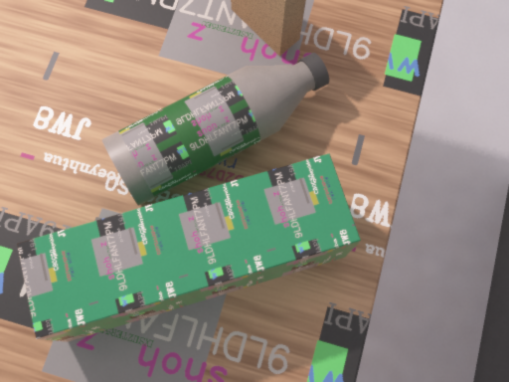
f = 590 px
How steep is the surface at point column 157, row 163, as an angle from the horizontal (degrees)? 34
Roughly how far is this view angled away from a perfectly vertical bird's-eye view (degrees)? 16
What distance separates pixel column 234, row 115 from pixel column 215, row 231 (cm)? 10
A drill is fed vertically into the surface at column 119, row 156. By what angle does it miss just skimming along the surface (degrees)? 89
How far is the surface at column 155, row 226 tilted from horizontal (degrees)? 0
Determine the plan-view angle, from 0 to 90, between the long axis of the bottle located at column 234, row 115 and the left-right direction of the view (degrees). 30
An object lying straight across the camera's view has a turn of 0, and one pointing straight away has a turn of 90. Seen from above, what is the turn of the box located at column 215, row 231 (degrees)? 17
